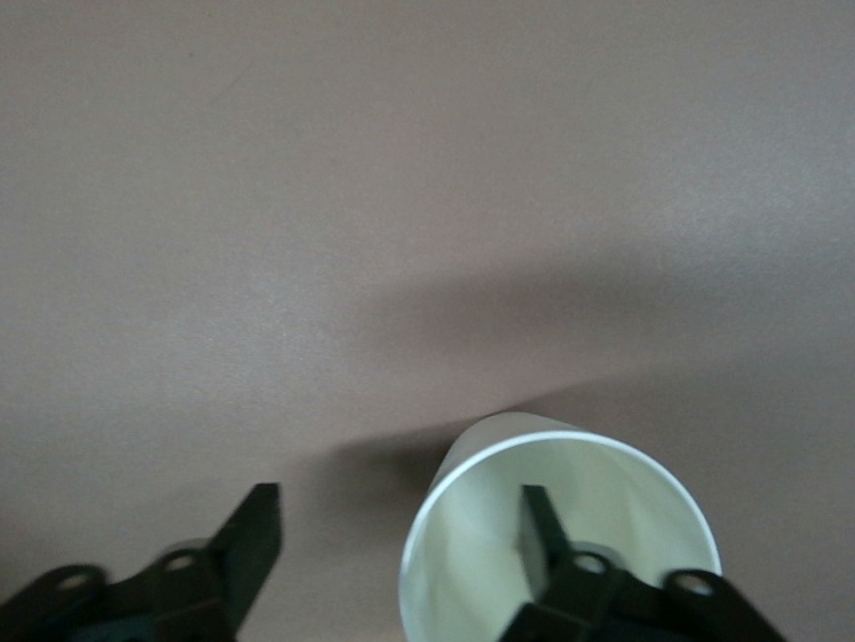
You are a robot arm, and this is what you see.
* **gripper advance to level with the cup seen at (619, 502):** 0.8 inches
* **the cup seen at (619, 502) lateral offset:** Right by 3.1 inches
